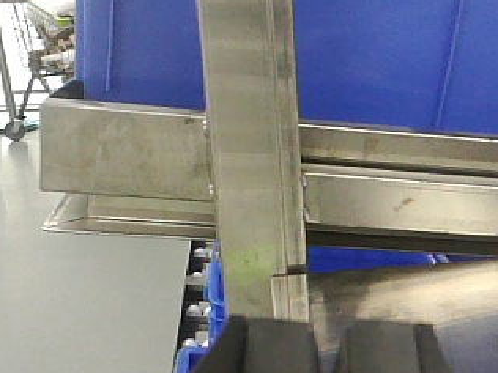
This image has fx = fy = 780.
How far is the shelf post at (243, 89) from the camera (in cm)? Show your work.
Actual size ~ 6.1 cm
Edges: (206, 92), (297, 87)
Size in the image = sqrt((297 - 206)**2 + (92 - 87)**2) = 91 px
Distance = focal length * actual size / size in the image = 780 * 6.1 / 91 = 52.3 cm
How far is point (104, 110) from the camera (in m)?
0.58
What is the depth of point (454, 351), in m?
0.44
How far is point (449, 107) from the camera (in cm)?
67.0
